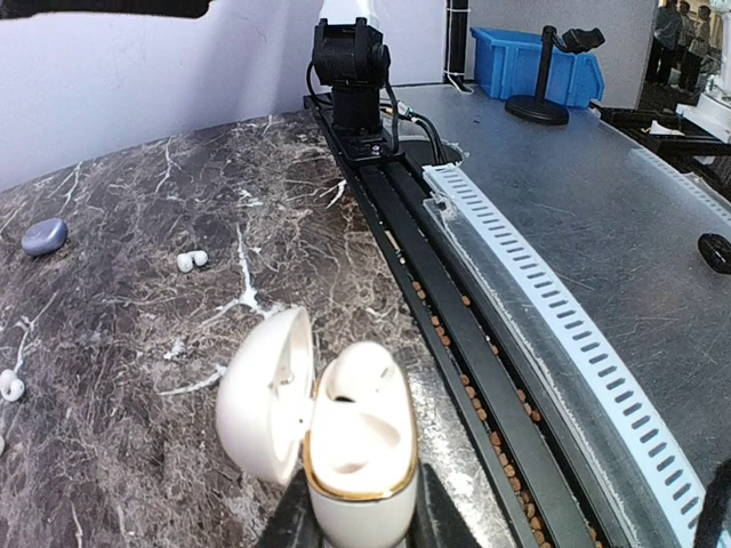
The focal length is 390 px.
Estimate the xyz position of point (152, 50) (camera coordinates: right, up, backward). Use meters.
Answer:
(-0.346, 0.382, -0.529)

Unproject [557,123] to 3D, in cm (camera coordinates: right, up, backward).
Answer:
(32.4, 24.3, -54.0)

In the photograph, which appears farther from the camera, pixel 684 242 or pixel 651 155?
pixel 651 155

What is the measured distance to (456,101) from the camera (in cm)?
60.8

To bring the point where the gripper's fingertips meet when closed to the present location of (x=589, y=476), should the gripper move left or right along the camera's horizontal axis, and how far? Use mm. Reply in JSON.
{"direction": "right", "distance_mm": 130}

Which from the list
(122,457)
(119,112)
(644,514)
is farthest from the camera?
(119,112)

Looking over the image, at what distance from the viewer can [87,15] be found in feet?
1.460

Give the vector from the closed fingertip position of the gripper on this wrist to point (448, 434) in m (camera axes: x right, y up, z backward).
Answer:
(0.049, -0.035, -0.112)

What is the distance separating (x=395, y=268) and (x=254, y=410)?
0.251 metres

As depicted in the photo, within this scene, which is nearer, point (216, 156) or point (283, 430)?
point (283, 430)

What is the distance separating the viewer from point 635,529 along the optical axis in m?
0.143

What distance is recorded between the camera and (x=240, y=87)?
2.027ft

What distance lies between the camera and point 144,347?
0.838ft

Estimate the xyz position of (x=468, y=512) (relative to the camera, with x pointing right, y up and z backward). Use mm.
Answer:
(58, -121, -170)

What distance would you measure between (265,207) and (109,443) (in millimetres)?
263

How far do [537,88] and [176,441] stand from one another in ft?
2.202

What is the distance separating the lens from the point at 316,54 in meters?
0.396

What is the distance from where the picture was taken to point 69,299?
0.967ft

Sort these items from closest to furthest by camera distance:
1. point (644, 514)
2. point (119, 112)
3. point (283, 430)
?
point (283, 430) < point (644, 514) < point (119, 112)

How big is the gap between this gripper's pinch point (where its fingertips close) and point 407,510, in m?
0.030

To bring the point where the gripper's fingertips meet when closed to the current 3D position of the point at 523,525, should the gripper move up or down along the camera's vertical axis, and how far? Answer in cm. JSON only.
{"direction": "down", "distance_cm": 7.4}

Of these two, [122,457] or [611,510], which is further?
[122,457]

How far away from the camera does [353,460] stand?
6.8cm

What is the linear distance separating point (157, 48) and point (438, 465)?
27.73 inches

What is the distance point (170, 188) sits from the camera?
16.90 inches

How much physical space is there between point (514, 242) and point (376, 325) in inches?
5.92

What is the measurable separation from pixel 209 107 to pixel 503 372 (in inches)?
25.29
